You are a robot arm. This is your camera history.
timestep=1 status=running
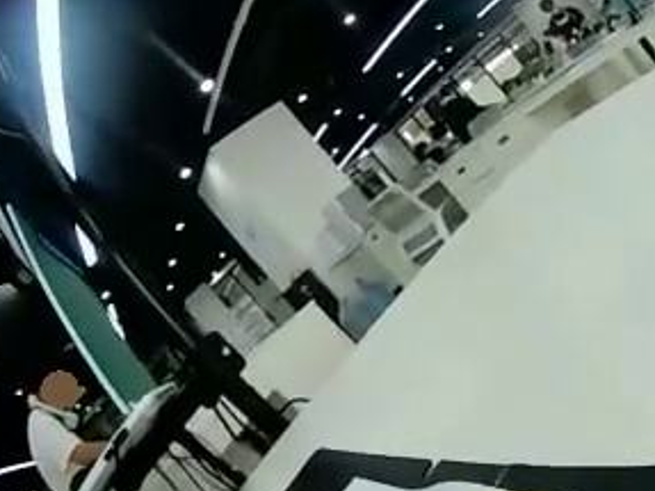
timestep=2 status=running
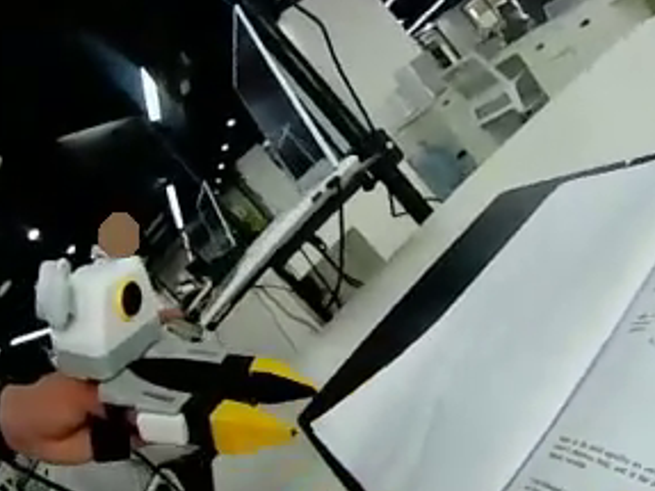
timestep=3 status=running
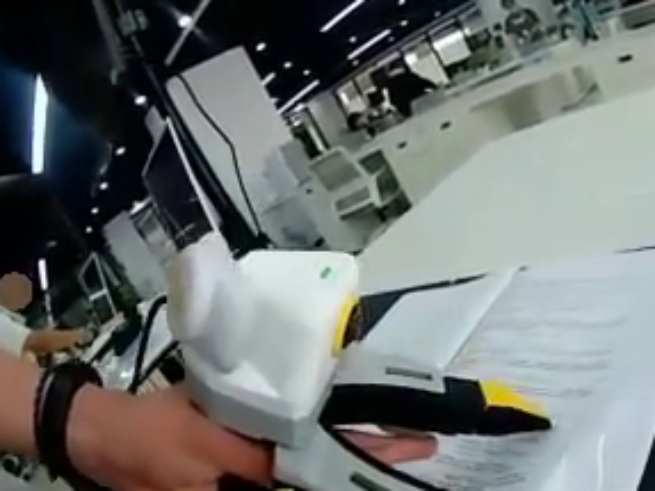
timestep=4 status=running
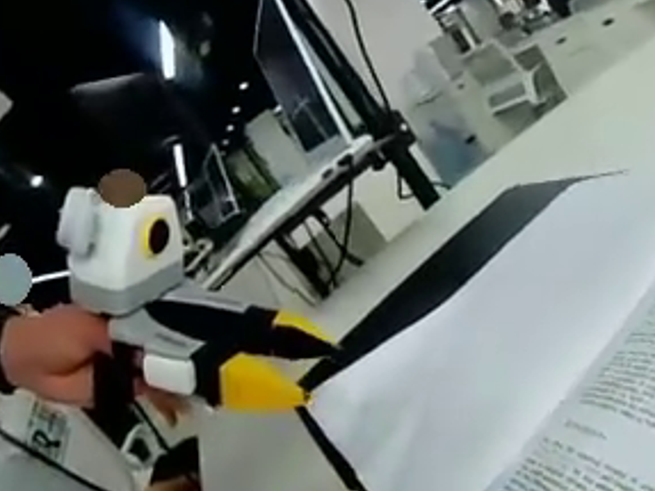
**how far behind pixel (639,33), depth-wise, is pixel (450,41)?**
Roughly 167.8 centimeters

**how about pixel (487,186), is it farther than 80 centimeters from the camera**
No

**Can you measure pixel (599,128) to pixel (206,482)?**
Roughly 57.0 centimeters

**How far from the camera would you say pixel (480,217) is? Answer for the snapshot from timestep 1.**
Roughly 64.7 centimeters

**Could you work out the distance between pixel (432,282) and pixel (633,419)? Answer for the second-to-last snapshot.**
Roughly 37.8 centimeters

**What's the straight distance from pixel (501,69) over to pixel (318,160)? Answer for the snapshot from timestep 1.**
Roughly 225.9 centimeters

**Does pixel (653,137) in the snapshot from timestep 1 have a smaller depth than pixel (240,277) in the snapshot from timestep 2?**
Yes

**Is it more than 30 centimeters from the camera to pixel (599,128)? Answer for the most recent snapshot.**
Yes

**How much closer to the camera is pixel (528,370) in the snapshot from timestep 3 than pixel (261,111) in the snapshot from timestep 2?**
44.5 centimeters

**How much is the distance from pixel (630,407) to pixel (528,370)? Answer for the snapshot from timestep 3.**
Roughly 9.2 centimeters

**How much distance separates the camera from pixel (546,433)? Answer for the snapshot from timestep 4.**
Roughly 17.3 centimeters

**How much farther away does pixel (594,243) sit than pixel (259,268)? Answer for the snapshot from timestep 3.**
Roughly 21.8 centimeters

